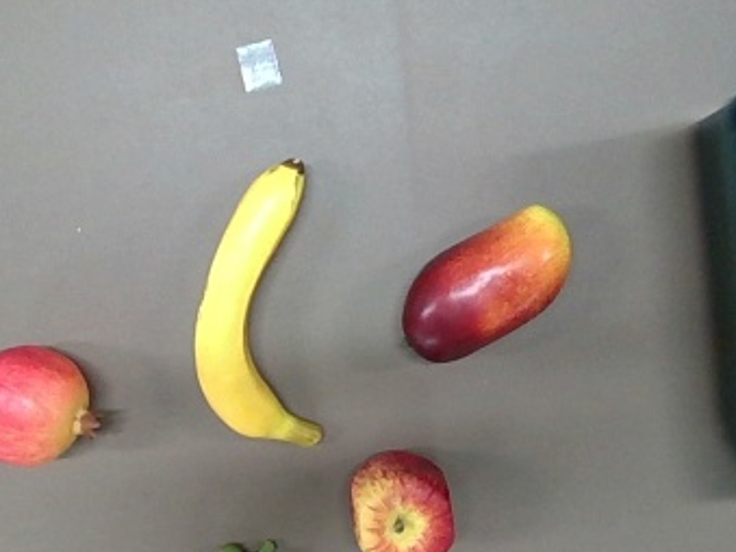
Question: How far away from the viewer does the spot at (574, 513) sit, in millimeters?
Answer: 590 mm

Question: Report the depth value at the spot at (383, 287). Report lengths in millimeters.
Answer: 567 mm

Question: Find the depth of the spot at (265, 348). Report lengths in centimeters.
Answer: 56.9 cm

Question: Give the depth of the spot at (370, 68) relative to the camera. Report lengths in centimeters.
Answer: 54.9 cm

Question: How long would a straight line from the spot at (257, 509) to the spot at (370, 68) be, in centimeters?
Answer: 30.9 cm

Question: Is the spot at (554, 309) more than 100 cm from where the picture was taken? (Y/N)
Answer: N

